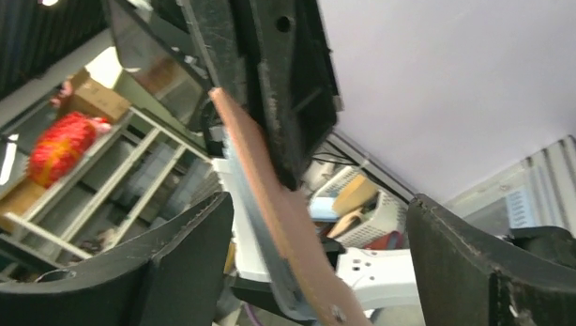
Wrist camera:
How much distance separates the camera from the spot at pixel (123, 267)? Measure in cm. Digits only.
8.2
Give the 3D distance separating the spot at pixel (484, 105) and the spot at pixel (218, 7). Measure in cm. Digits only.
57.0
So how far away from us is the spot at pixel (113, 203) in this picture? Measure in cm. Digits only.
389.4
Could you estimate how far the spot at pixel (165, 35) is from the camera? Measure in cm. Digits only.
31.8
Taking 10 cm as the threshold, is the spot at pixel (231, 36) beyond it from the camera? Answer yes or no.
yes
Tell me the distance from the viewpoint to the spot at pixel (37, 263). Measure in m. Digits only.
3.490
